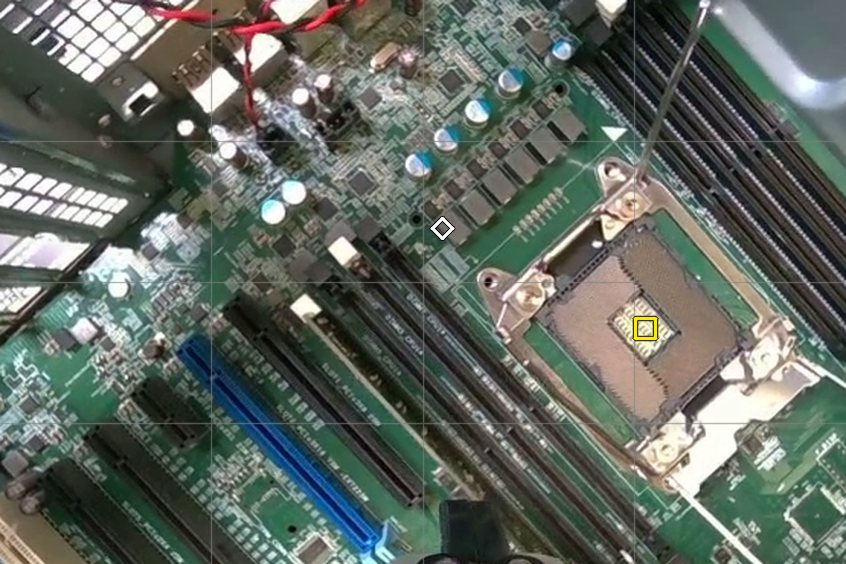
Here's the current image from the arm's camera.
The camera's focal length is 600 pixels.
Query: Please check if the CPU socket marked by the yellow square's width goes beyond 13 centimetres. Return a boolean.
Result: false
